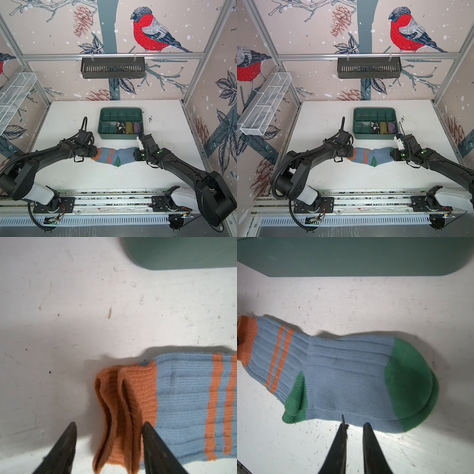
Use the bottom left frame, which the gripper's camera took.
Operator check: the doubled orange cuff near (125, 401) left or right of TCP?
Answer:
right
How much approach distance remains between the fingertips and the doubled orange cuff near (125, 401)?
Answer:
approx. 0.3 in
